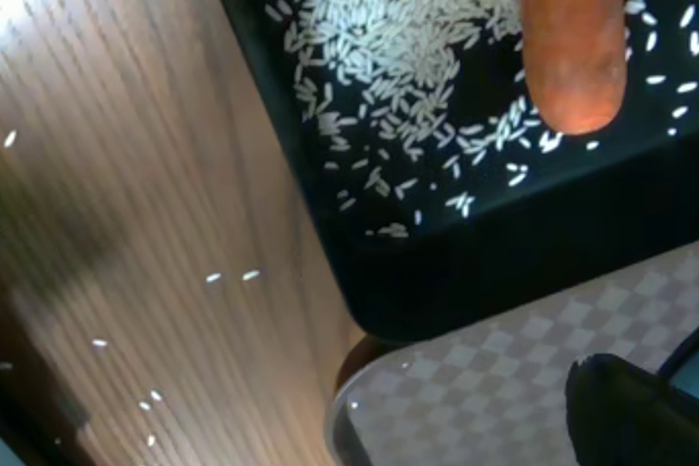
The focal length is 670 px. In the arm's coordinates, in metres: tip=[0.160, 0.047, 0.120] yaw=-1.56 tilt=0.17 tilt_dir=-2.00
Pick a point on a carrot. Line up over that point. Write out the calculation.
Carrot: at (575, 68)
Spot straight below the gripper: (189, 54)
Gap right in the image ≈ 0.110 m
Gap up in the image ≈ 0.004 m
Image right, in the arm's axes = (cos(yaw), sin(yaw)) = (cos(-1.56), sin(-1.56)) = (0.011, -1.000)
Image up, in the arm's axes = (-sin(yaw), cos(yaw)) = (1.000, 0.011)
Move = gap right × image right + gap up × image up = 0.110 × (0.011, -1.000) + 0.004 × (1.000, 0.011) = (0.005, -0.110) m
Goal = tip + move = (0.160, 0.047) + (0.005, -0.110) = (0.165, -0.063) m
Length of the move = √(0.005² + (-0.110)²) = 0.110 m
Already lined up (within 0.02 m)? 0.110 ≥ 0.02, so no
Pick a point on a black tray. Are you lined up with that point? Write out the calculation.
Black tray: at (634, 197)
Spot straight below the gripper: (189, 54)
Gap right in the image ≈ 0.159 m
Gap up in the image ≈ -0.055 m
Image right, in the arm's axes = (cos(yaw), sin(yaw)) = (cos(-1.56), sin(-1.56)) = (0.011, -1.000)
Image up, in the arm's axes = (-sin(yaw), cos(yaw)) = (1.000, 0.011)
Move = gap right × image right + gap up × image up = 0.159 × (0.011, -1.000) + (-0.055) × (1.000, 0.011) = (-0.053, -0.160) m
Goal = tip + move = (0.160, 0.047) + (-0.053, -0.160) = (0.107, -0.113) m
Length of the move = √((-0.053)² + (-0.160)²) = 0.169 m
Lined up (within 0.02 m)? 0.169 ≥ 0.02, so no
